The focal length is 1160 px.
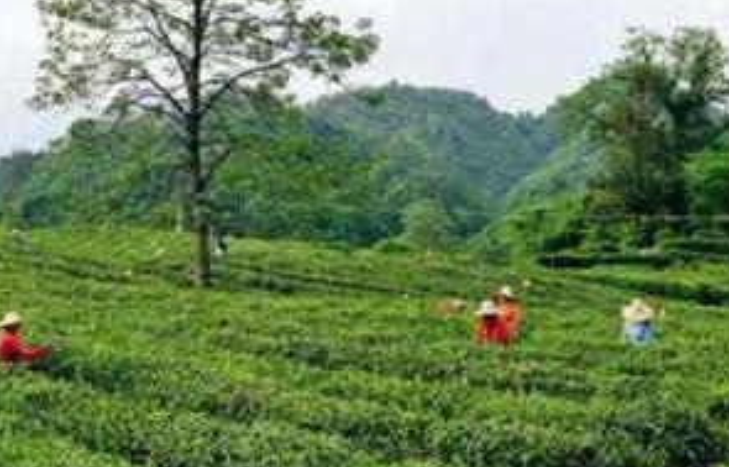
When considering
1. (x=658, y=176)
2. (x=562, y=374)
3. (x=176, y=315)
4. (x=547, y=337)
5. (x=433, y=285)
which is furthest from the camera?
(x=658, y=176)

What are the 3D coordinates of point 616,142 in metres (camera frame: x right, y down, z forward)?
(16.15, -5.83, 74.44)

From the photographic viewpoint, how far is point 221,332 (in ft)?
72.4

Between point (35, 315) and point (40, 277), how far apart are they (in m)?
17.1

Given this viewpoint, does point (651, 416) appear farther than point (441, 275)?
No

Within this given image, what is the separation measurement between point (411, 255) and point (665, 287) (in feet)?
45.0

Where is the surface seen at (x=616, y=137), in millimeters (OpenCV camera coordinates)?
(16192, -6164, 74642)

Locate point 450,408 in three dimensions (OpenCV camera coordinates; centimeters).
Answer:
(105, 212, 1397)

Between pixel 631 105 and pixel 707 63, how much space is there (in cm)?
664

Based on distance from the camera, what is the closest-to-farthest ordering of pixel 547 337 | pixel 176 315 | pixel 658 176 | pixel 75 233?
pixel 547 337 < pixel 176 315 < pixel 75 233 < pixel 658 176

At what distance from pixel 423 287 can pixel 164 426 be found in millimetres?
29584

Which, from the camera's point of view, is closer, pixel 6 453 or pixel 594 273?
pixel 6 453

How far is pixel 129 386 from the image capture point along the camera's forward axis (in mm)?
16556

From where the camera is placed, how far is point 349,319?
78.3ft

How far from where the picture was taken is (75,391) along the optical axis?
1489cm

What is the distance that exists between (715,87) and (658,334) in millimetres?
59490

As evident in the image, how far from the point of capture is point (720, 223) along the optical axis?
65.5 metres

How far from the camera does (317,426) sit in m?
13.5

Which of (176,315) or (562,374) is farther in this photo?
(176,315)

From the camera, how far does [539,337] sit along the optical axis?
20.6 m

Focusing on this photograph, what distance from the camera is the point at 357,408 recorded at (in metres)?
13.7

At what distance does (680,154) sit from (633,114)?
177 inches

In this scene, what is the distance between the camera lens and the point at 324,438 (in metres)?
12.2
